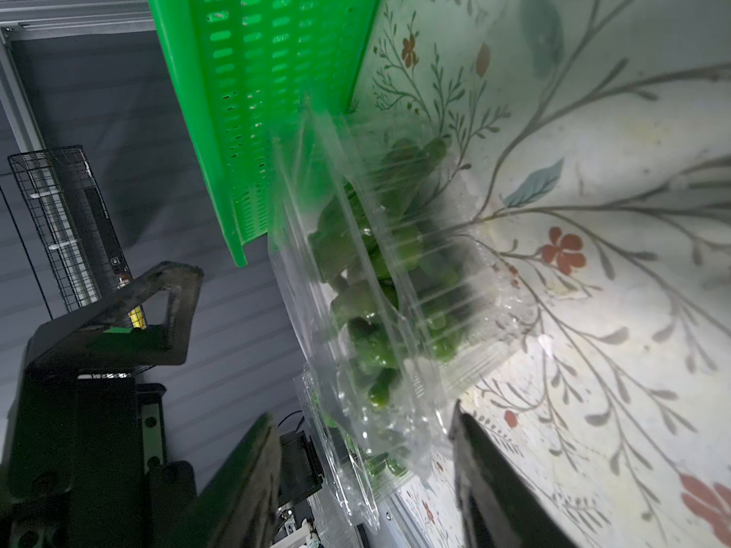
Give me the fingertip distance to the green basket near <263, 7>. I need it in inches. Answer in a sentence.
The green basket near <263, 7> lies roughly 5.8 inches from the fingertips.

